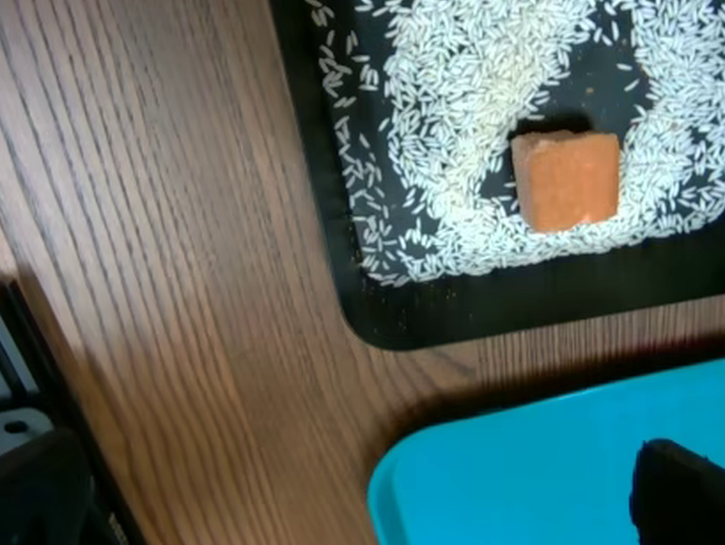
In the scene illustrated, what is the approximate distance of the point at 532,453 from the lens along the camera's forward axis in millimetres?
316

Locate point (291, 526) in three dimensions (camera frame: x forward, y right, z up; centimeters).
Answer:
(33.8, -4.1, -14.7)

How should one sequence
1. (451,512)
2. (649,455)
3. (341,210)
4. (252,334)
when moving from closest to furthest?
(649,455) → (341,210) → (252,334) → (451,512)

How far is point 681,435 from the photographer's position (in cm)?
31.3

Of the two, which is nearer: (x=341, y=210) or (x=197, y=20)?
(x=197, y=20)

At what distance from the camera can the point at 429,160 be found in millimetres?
242

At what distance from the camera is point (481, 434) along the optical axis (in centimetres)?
30.9

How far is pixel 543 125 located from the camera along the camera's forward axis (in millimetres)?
236

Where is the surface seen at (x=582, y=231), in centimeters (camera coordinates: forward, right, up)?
(25.8, 9.9, 1.8)

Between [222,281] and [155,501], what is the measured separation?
0.147 meters

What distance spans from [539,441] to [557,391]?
0.103 ft

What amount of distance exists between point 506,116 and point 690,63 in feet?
0.249

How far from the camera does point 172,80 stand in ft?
0.752

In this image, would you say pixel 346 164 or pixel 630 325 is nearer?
pixel 346 164

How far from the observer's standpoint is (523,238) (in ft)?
0.847

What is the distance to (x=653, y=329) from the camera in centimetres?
28.6

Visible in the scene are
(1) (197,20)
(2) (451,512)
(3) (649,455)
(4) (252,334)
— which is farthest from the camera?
(2) (451,512)

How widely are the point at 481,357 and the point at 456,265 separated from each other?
0.183ft

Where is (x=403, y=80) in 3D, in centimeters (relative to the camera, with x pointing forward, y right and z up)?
(22.8, 1.6, 7.6)

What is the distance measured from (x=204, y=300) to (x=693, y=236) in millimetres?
228

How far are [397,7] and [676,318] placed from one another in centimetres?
20.0

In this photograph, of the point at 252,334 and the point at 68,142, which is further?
the point at 252,334

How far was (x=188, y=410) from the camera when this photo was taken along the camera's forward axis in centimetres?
30.0
